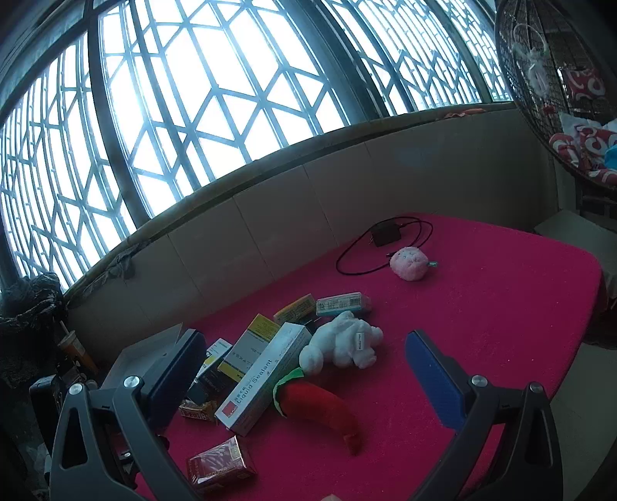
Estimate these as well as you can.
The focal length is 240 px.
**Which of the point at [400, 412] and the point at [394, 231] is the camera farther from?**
the point at [394, 231]

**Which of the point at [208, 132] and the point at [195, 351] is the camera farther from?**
the point at [208, 132]

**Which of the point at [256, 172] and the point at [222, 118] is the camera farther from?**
the point at [222, 118]

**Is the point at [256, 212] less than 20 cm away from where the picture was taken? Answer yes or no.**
no

